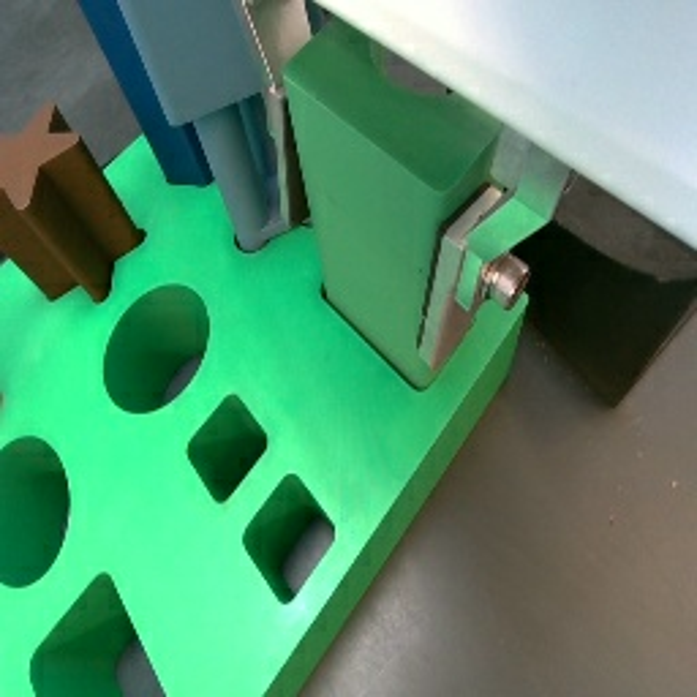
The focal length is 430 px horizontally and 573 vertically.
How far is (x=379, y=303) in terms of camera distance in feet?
0.539

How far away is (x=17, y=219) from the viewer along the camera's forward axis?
0.191 meters

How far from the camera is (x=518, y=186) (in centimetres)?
10.2

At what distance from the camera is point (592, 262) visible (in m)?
0.179

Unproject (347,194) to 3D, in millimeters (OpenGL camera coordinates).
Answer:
(2, 39, -141)

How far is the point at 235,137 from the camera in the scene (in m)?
0.168

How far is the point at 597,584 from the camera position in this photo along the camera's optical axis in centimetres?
17.7

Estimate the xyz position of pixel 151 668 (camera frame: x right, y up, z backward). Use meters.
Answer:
(-0.087, -0.109, -0.193)

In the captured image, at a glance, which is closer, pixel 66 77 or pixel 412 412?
pixel 412 412

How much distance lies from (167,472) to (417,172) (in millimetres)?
132

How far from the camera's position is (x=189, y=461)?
17.5cm

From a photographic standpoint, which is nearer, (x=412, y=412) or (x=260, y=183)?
(x=412, y=412)

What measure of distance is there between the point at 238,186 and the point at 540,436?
0.165 m

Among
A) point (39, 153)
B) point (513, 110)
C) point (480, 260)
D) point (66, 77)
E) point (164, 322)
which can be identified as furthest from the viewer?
point (66, 77)

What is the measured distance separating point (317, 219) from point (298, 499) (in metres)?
0.089

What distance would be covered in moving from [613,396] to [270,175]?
0.182 meters

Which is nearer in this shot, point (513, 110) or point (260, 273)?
point (513, 110)

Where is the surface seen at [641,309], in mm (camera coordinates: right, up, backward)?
(120, 13, -169)

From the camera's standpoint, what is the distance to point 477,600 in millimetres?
183

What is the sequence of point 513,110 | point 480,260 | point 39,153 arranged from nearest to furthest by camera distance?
point 513,110 < point 480,260 < point 39,153

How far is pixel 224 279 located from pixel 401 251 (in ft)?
0.347

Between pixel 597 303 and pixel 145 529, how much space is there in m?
0.203

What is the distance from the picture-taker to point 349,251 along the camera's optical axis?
0.159 meters
